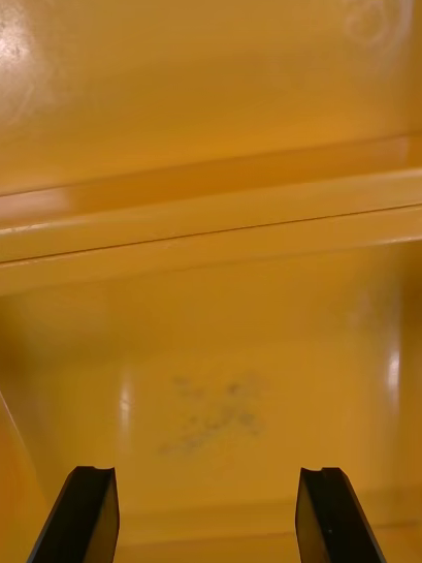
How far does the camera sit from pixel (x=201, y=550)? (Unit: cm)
It's 33.8 centimetres away.
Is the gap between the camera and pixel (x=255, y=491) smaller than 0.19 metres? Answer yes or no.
no
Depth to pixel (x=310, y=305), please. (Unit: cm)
It's about 25.2 centimetres away.
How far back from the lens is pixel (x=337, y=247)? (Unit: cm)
16.8 centimetres or so.
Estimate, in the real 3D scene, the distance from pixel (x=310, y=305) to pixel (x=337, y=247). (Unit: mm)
Estimated: 89 millimetres.
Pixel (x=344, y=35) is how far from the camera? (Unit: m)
Roughly 0.193 metres from the viewpoint.
